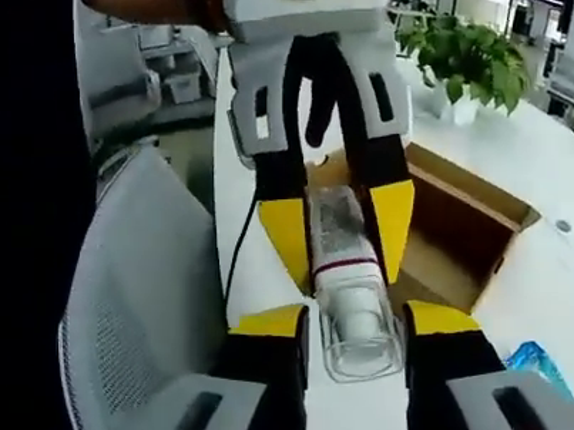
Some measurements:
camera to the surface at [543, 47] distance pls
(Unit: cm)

331.4 cm.

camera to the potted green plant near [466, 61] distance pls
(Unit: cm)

55.1 cm.

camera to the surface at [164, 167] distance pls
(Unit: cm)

40.7 cm.

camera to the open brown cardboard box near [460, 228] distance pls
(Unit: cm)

36.7 cm.

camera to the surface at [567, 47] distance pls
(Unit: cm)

274.4 cm.

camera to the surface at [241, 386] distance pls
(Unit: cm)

6.6 cm.

